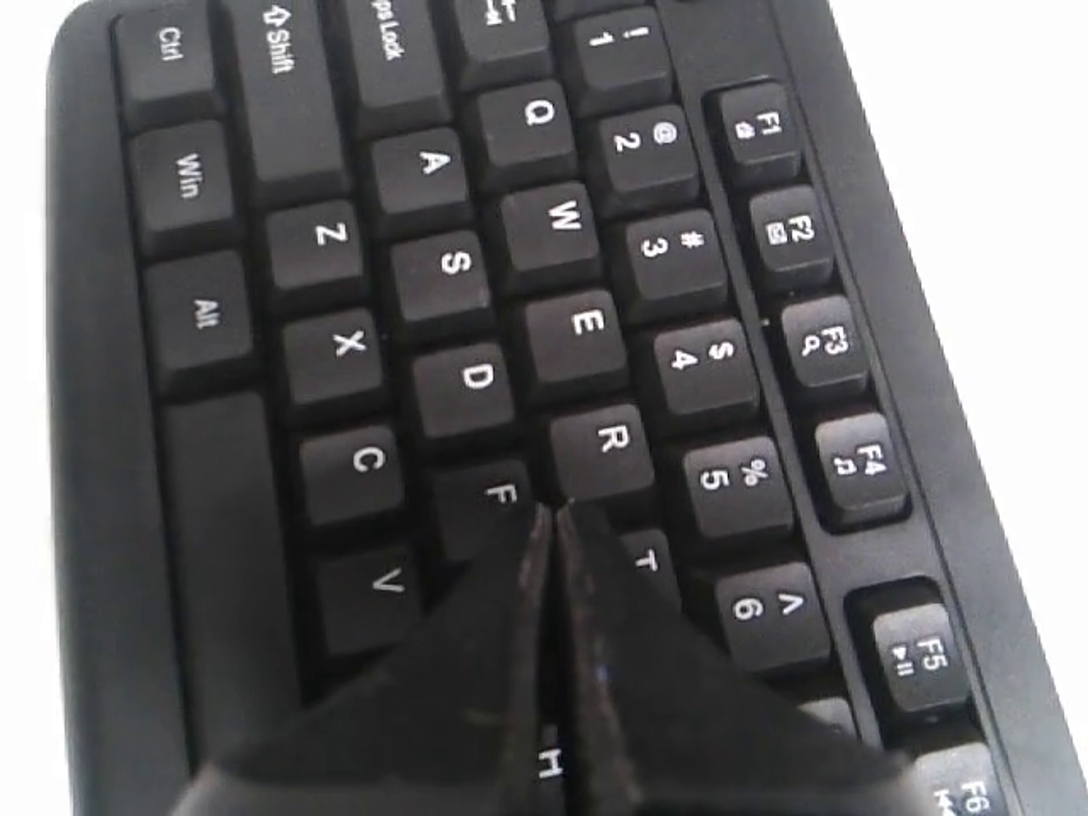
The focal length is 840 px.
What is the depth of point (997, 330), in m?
0.151
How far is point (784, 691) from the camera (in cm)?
12.2
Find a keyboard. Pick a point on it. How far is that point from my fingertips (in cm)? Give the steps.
Where the fingertips would meet: pixel (553, 608), depth ≈ 12.0 cm
Keyboard: pixel (427, 274), depth ≈ 13.5 cm
Ahead = object depth − fingertip depth = 13.5 − 12.0 = 1.5 cm
Right of the fingertips ≈ -2.0 cm
Down from the fingertips ≈ -5.0 cm
Total distance = √(ahead² + right² + down²) = √(1.5² + (-2.0)² + (-5.0)²) = 5.6 cm
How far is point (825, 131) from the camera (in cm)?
14.1
